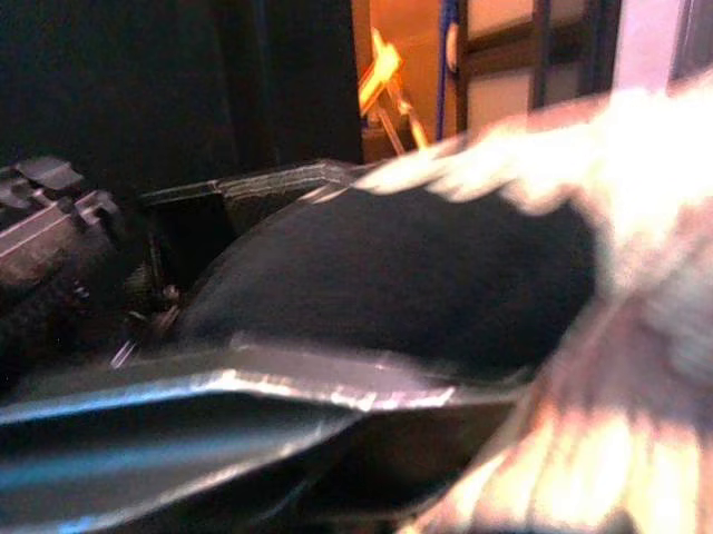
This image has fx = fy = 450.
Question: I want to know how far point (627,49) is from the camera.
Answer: From the look of it, point (627,49) is 0.841 meters from the camera.

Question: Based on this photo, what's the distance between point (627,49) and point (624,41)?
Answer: Taking depth into account, point (627,49) and point (624,41) are 0.016 meters apart.

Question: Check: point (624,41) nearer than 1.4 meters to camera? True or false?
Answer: true

